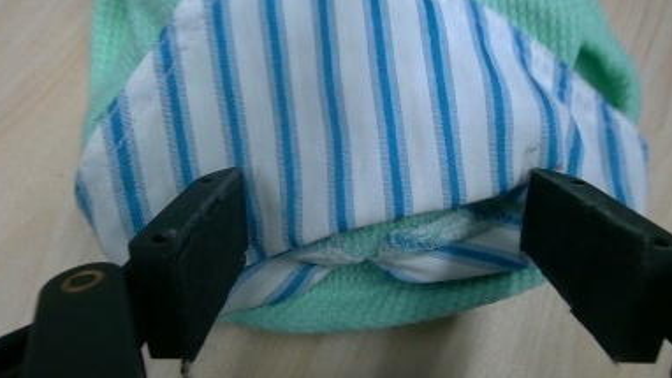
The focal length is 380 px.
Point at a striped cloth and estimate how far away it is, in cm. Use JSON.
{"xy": [329, 76], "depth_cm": 8.9}
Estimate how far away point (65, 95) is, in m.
0.121
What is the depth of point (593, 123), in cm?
9.3
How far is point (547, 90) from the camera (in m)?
0.091
